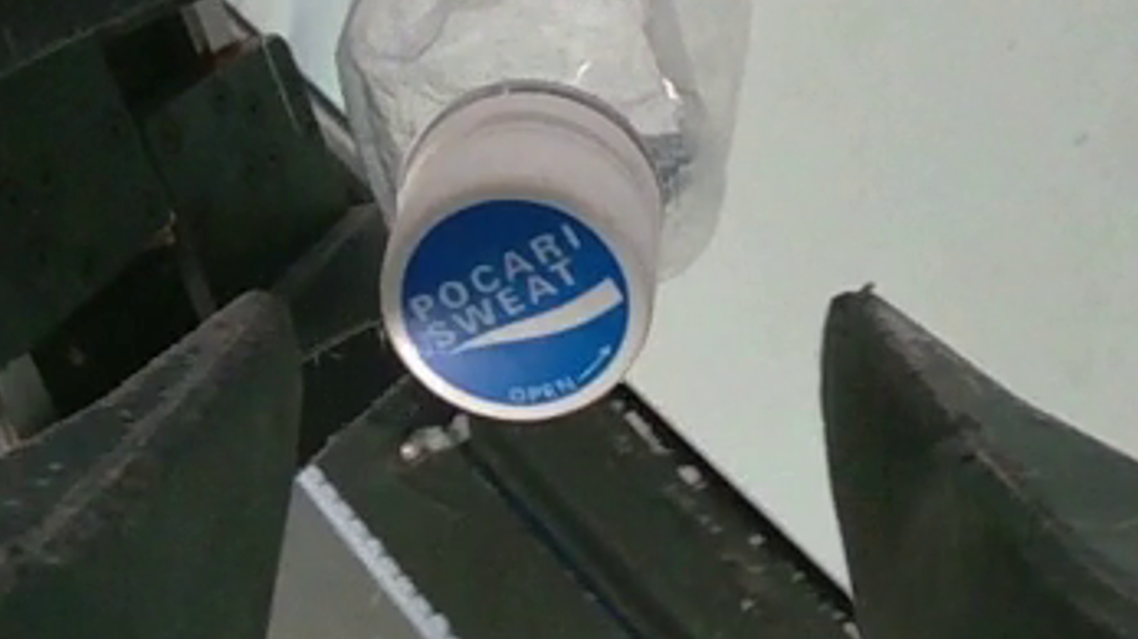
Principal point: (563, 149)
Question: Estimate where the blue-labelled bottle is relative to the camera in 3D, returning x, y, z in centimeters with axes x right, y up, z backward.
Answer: (-0.2, 1.5, -18.5)

